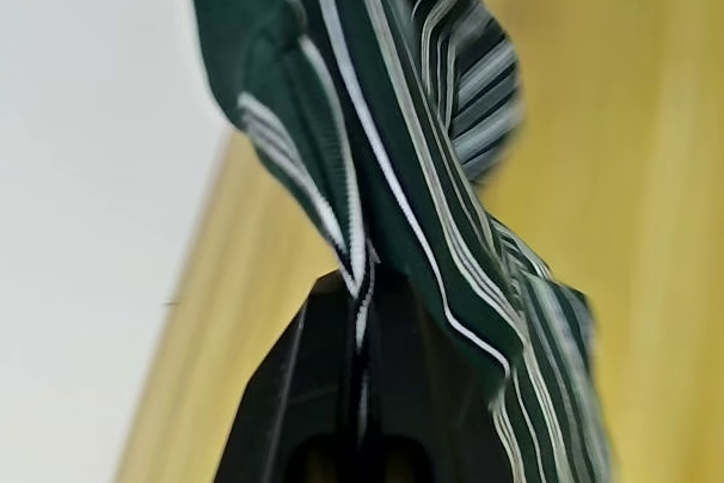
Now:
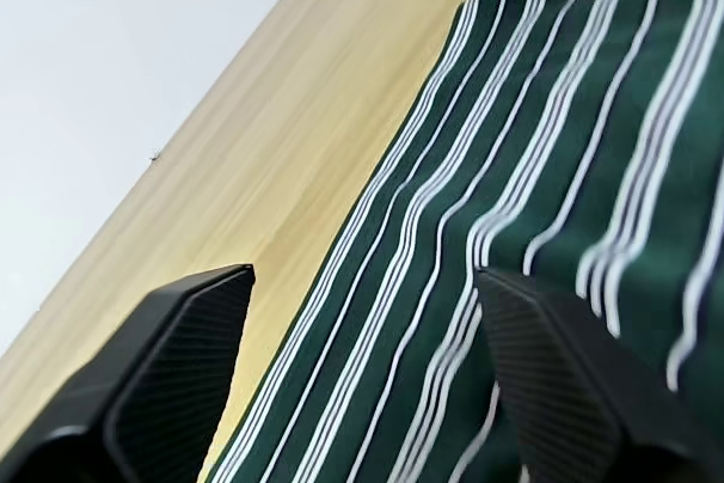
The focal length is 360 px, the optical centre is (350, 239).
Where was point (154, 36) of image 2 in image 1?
[165, 207]
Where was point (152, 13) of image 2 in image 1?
[157, 190]
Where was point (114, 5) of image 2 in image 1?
[124, 198]
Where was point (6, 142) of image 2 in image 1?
[74, 358]
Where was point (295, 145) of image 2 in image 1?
hidden
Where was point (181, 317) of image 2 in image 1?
on the gripper
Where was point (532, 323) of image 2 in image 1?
on the gripper
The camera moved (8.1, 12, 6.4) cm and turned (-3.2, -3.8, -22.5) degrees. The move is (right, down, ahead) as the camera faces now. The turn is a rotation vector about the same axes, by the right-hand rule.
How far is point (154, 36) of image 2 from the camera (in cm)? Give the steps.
Match in image 1: (165, 207)
Lens distortion: small
Corrected for the turn = (165, 207) rotated by (3.2, 3.8, 22.5) degrees = (221, 126)
Shift in y = 126 - 36 = 90 px
Pixels from centre = 126 - 239 = -113 px
Depth = (focal length * move down - pixels from centre * move ahead) / shift = (360 * 12 - (-113) * 6.4) / 90 = (4320 - (-723.2)) / 90 = 5043.2 / 90 = 56.0 cm
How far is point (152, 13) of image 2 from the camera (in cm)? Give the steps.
Match in image 1: (157, 190)
Lens distortion: small
Corrected for the turn = (157, 190) rotated by (3.2, 3.8, 22.5) degrees = (220, 107)
Shift in y = 107 - 13 = 94 px
Pixels from centre = 107 - 239 = -132 px
Depth = (focal length * move down - pixels from centre * move ahead) / shift = (360 * 12 - (-132) * 6.4) / 94 = (4320 - (-844.8)) / 94 = 5164.8 / 94 = 54.9 cm
